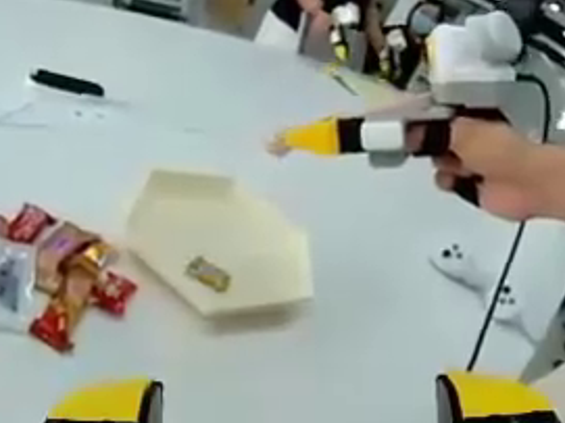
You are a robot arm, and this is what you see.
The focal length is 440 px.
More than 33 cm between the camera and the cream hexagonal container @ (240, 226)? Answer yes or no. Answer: Yes
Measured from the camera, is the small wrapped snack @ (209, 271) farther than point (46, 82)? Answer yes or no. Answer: No
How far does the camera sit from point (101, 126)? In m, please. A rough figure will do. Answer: 0.56 m
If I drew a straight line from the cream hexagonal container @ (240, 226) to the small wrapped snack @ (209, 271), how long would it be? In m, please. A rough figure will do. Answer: 0.10 m
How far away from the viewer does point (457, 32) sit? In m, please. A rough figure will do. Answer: 0.30 m
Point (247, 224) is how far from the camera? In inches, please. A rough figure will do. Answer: 21 in
